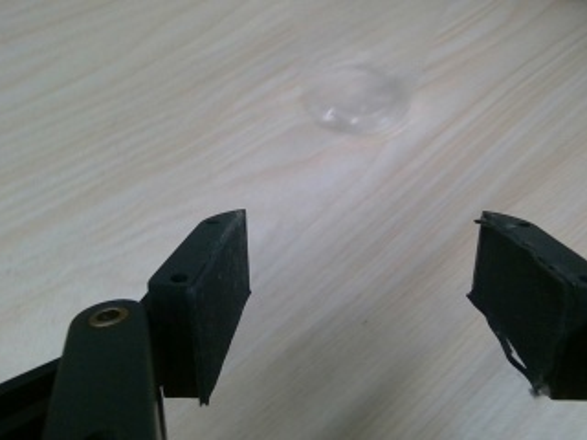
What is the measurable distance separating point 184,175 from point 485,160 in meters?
0.124

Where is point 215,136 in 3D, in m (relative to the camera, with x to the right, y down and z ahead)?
(-0.033, -0.036, 0.173)

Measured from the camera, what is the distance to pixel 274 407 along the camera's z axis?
11.8cm

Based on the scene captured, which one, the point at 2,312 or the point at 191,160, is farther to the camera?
the point at 191,160

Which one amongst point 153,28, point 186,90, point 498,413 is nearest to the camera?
point 498,413

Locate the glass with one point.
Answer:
[356,94]

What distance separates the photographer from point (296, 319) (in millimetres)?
131

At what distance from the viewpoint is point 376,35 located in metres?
0.157

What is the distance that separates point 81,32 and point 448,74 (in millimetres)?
188

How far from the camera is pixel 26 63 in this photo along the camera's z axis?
0.203 meters

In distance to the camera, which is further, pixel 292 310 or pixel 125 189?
pixel 125 189

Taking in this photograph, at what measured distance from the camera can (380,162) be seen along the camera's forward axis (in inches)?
6.39

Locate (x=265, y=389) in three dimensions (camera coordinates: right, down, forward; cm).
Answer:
(-0.8, 5.1, 12.1)

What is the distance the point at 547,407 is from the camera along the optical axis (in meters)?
0.112

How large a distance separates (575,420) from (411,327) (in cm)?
5.4

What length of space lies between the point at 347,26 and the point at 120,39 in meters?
0.122

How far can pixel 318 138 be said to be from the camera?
0.170 m

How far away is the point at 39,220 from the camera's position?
0.511 ft
